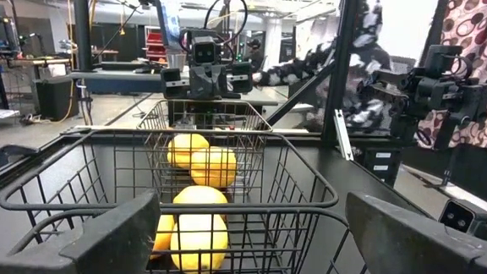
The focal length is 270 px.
camera to the lemon @ column 194, row 224 distance pls
(Unit: cm) Round it. Answer: Approximately 31 centimetres
left/right distance from the fingertips to the lemon @ column 194, row 224
(Unit: cm) Round it. Answer: Left: 5 centimetres
Please report the up or down distance, in the wrist camera image, between the gripper's pointing line and the lemon @ column 194, row 224. (Unit: cm) Round it. Answer: Down: 12 centimetres
